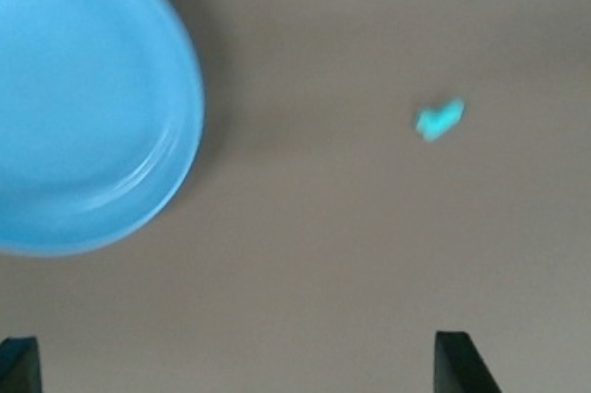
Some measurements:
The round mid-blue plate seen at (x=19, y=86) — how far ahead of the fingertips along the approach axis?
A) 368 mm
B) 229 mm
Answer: B)
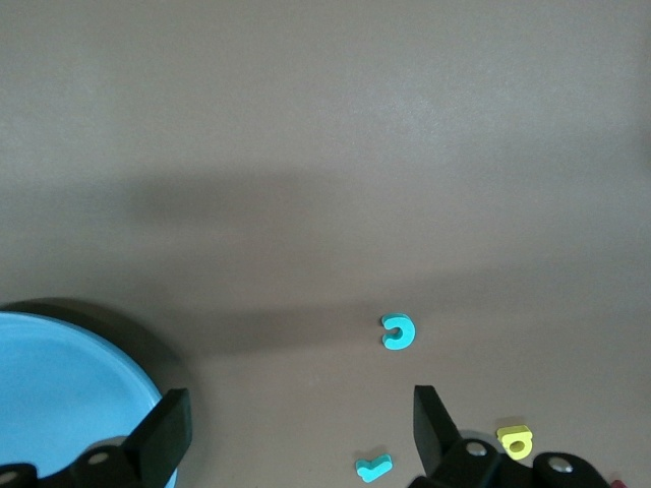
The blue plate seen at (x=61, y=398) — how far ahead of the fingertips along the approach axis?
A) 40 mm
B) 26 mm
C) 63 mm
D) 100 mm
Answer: D)
